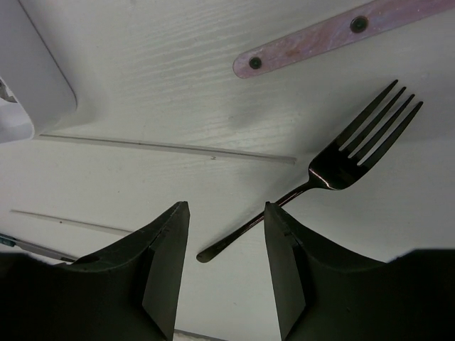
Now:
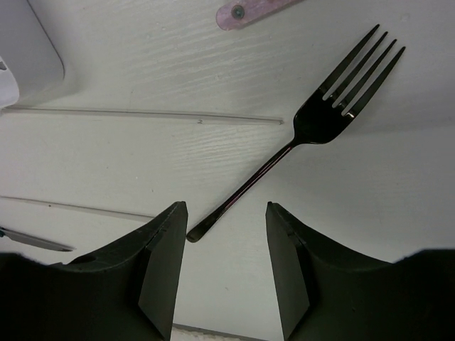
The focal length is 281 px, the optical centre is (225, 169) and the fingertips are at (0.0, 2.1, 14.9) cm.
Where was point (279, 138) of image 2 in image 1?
[293, 177]
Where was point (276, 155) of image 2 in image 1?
[290, 193]
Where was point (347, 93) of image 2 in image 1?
[363, 145]
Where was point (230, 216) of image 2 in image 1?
[241, 242]
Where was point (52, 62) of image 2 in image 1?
[64, 94]
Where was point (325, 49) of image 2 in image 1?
[342, 99]
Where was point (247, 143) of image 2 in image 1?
[260, 179]
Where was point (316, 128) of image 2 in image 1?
[331, 175]
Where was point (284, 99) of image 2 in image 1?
[298, 141]
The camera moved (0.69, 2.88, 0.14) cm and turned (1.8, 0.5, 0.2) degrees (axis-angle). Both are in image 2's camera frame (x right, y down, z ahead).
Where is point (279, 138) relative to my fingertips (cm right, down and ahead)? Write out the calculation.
Match in image 1: (293, 177)
Lens distortion: small
Without the rotation = (293, 177) rotated by (-1.8, -0.5, -0.2) degrees = (291, 186)
Disparity in y = 186 - 138 = 48 px
Pixels from centre = 186 - 169 = 17 px
Depth = (focal length · move down - pixels from centre · move ahead) / disparity = (281 · 2.88 - 17 · 0.14) / 48 = (809.28 - 2.38) / 48 = 806.9 / 48 = 16.8 cm
Right of the camera = (x - centre x) · depth / focal length = (279 - 225) · 16.8 / 281 = 3.2 cm
Down from the camera = (y - centre y) · depth / focal length = (138 - 169) · 16.8 / 281 = -1.9 cm
From the fingertips = (right, down, depth) - fingertips = (3.2, -1.9, 16.8) - (0.0, 2.1, 14.9) = (3.2, -4.0, 1.9) cm
Is that point where the fingertips would close? no
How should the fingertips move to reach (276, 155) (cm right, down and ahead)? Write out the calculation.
Match in image 1: (290, 193)
Lens distortion: small
Without the rotation = (290, 193) rotated by (-1.8, -0.5, -0.2) degrees = (288, 202)
Disparity in y = 202 - 155 = 47 px
Pixels from centre = 202 - 169 = 33 px
Depth = (focal length · move down - pixels from centre · move ahead) / disparity = (281 · 2.88 - 33 · 0.14) / 47 = (809.28 - 4.62) / 47 = 804.66 / 47 = 17.1 cm
Right of the camera = (x - centre x) · depth / focal length = (276 - 225) · 17.1 / 281 = 3.1 cm
Down from the camera = (y - centre y) · depth / focal length = (155 - 169) · 17.1 / 281 = -0.9 cm
From the fingertips = (right, down, depth) - fingertips = (3.1, -0.9, 17.1) - (0.0, 2.1, 14.9) = (3.1, -3.0, 2.2) cm
Is that point where the fingertips would close? no
